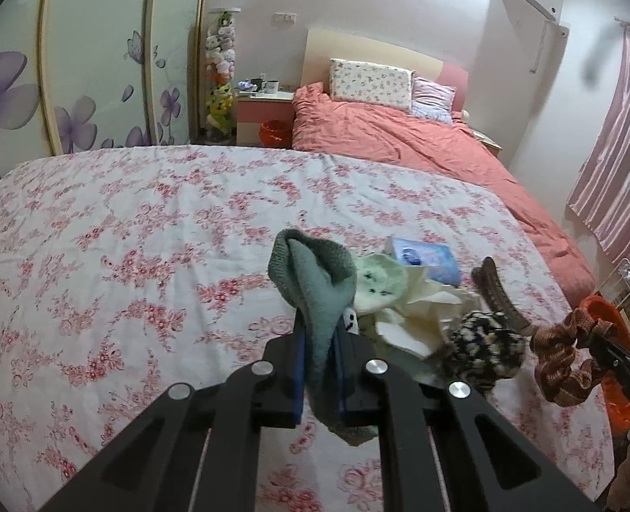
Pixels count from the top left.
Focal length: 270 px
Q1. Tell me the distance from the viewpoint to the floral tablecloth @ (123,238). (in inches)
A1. 9.1 in

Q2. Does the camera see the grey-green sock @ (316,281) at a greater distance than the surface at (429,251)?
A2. no

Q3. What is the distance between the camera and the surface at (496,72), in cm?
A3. 173.8 cm

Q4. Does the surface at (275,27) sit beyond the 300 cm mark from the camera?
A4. no

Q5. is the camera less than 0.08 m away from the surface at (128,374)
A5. no

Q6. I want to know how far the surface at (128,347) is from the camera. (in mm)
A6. 157 mm

